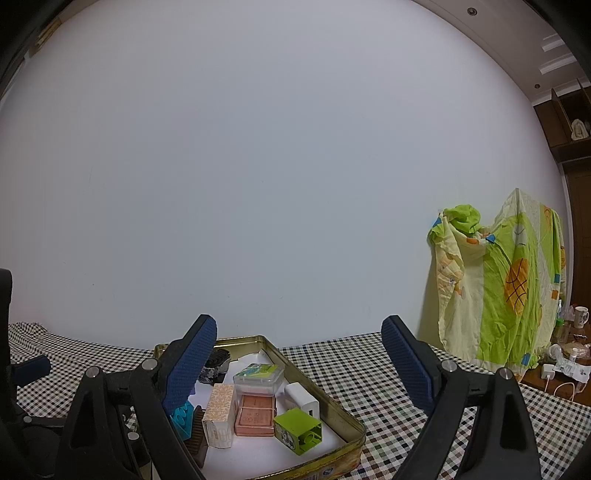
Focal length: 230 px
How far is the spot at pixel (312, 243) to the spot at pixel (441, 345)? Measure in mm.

Around 403mm.

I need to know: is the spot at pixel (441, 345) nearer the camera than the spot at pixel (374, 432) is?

No.

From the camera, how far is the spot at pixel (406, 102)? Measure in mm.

Around 505mm.

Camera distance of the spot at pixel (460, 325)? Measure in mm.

Around 439mm.

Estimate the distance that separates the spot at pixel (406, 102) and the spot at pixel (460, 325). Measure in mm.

Around 635mm.

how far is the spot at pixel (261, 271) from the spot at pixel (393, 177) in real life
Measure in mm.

Around 387mm.

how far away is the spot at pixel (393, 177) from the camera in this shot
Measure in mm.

Around 505mm.

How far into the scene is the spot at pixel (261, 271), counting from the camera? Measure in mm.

Around 444mm.

